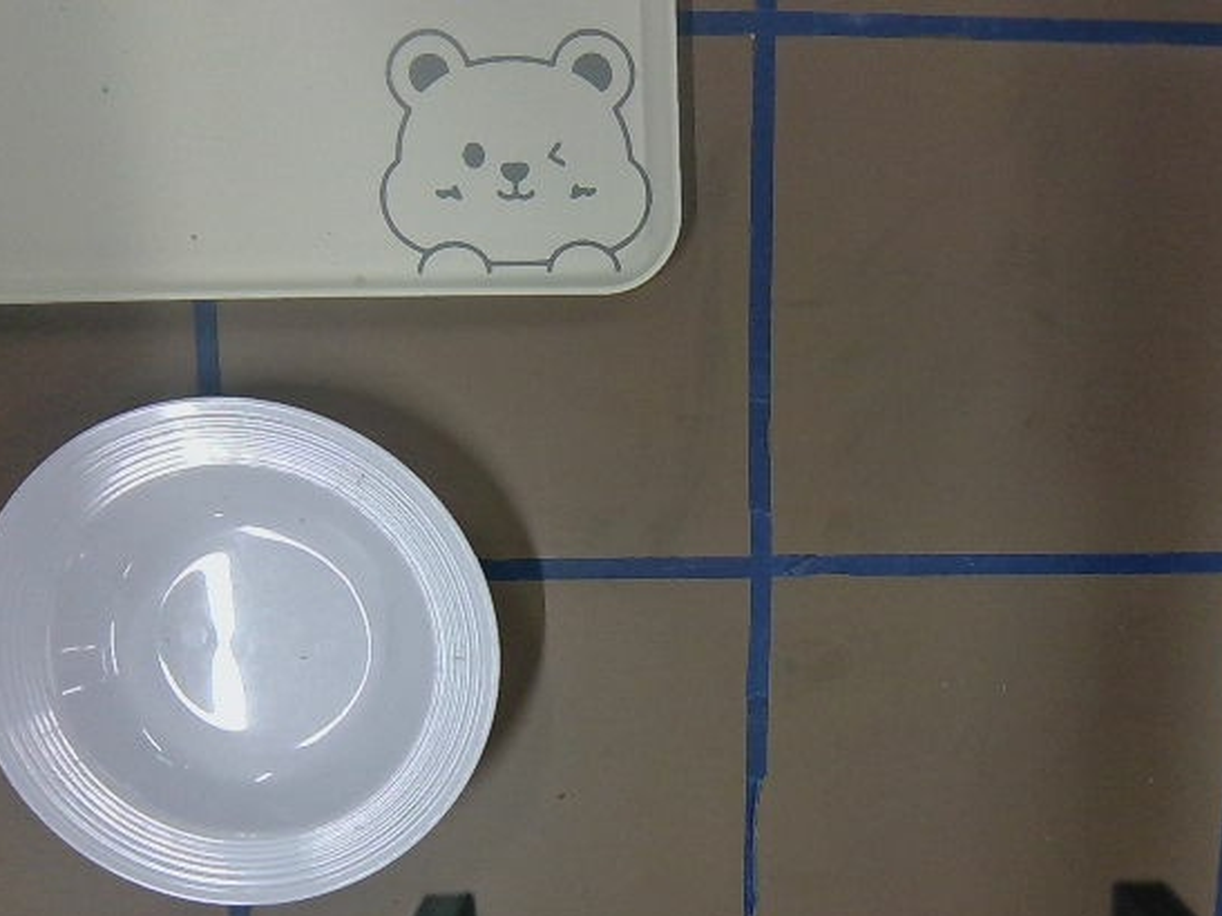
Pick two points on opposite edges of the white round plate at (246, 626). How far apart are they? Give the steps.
Actual span ≈ 22.4 cm
Edges: (244, 401), (244, 903)
Span in the image = 903 - 401 = 502 px
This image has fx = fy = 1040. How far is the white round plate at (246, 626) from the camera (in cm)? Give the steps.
Distance from the camera = focal length × actual span / span in the image = 1040 × 22.4 / 502 = 46.4 cm
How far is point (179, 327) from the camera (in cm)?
45.2
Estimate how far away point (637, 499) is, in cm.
47.6
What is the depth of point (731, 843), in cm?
50.4
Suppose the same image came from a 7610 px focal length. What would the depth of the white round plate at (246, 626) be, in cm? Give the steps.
Distance from the camera = focal length × actual span / span in the image = 7610 × 22.4 / 502 = 339.6 cm
